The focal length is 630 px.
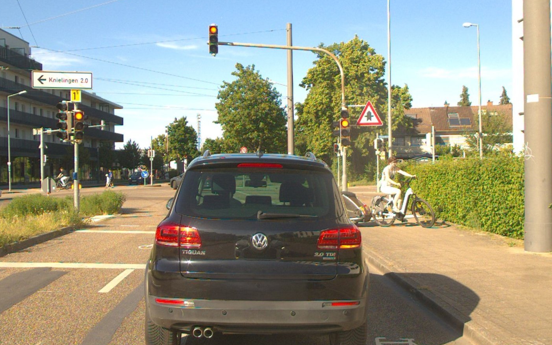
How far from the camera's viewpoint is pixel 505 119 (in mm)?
62794

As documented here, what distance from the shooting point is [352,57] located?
166 feet

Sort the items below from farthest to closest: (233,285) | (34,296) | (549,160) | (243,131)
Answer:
(243,131)
(549,160)
(34,296)
(233,285)

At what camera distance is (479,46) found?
31745 mm

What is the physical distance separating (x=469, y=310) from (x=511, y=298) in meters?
0.77

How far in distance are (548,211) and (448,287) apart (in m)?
3.89

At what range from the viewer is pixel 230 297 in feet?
15.1

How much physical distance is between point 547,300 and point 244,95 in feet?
201

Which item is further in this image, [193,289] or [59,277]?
[59,277]

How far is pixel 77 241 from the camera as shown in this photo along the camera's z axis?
1331 cm

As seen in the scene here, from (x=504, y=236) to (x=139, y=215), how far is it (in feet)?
41.5

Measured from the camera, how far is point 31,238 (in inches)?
500

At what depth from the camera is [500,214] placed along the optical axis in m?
13.5

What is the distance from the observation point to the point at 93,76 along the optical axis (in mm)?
19374

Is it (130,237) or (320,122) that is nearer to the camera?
(130,237)

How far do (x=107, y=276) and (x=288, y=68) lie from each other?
144 feet

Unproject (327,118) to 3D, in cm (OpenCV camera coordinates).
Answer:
(414, -419, 5083)

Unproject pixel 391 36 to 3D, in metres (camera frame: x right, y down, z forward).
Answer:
(4.35, -4.87, 23.75)

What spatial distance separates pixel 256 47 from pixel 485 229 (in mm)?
8919

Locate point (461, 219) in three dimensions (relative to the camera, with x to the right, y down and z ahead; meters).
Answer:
(4.73, 1.14, 16.16)

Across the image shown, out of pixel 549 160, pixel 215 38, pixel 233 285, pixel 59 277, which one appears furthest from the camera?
pixel 215 38

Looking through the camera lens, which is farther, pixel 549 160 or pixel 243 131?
pixel 243 131

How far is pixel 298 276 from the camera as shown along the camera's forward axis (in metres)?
4.63
